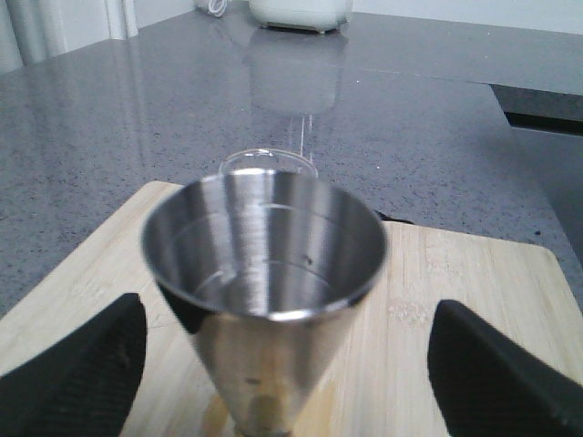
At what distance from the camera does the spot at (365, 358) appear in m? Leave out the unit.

0.205

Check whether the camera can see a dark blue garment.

No

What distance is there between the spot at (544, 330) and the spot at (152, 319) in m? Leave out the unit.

0.194

